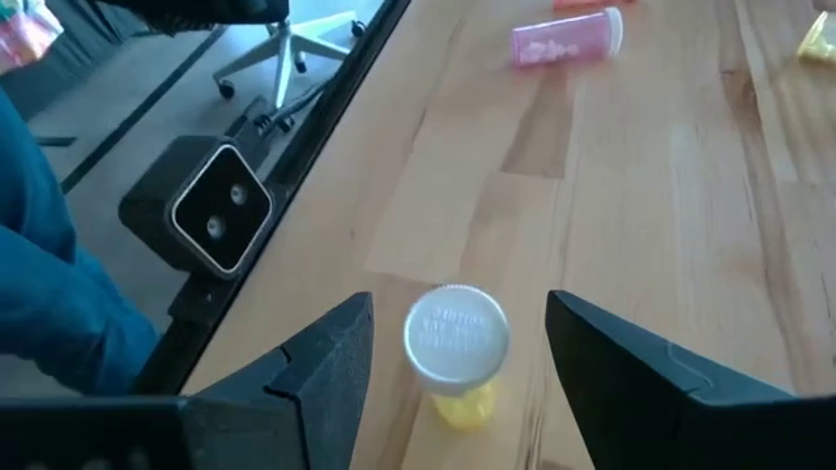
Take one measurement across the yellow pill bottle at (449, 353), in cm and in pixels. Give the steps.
Physical size ≈ 2.3 cm
Endpoints: (405, 344), (500, 365)
Size in the image = √((500 − 405)² + (365 − 344)²) = 97 px
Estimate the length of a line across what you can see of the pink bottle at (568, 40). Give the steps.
Physical size ≈ 6.4 cm
Endpoints: (512, 53), (622, 29)
Size in the image = √((622 − 512)² + (53 − 29)²) = 113 px
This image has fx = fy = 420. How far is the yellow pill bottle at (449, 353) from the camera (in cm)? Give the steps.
Distance from the camera = focal length × physical size ÷ size in the image = 420 × 2.3 ÷ 97 = 10.0 cm
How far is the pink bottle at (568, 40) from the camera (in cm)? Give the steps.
Distance from the camera = focal length × physical size ÷ size in the image = 420 × 6.4 ÷ 113 = 23.8 cm
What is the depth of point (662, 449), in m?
0.064
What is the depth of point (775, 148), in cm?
20.6
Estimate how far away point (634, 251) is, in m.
0.181
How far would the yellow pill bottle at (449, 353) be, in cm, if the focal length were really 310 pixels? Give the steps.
Distance from the camera = focal length × physical size ÷ size in the image = 310 × 2.3 ÷ 97 = 7.4 cm
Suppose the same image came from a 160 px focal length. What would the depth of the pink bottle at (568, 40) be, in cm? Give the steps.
Distance from the camera = focal length × physical size ÷ size in the image = 160 × 6.4 ÷ 113 = 9.1 cm
